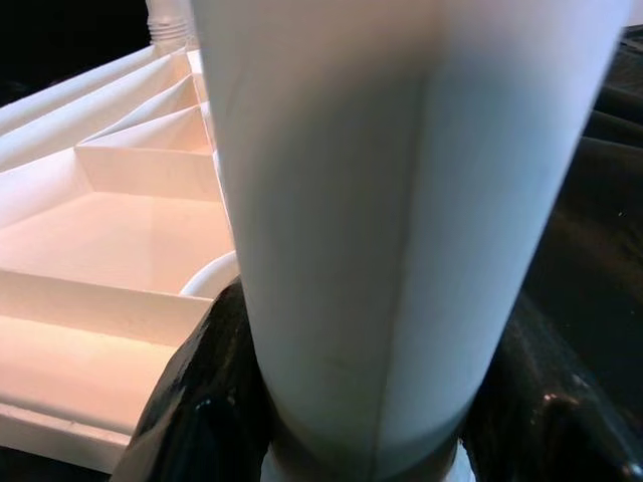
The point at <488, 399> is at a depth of 0.061 metres.
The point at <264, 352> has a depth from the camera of 0.060 metres.
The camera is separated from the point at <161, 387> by 0.061 metres.
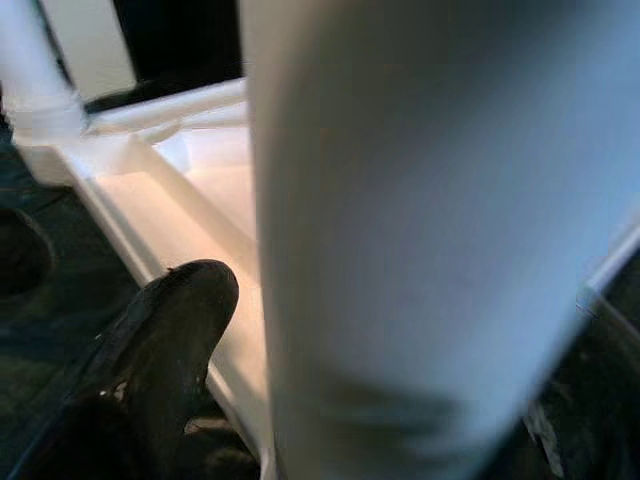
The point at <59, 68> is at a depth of 0.286 metres.
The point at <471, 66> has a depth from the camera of 0.061 metres.
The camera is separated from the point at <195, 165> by 0.271 metres.
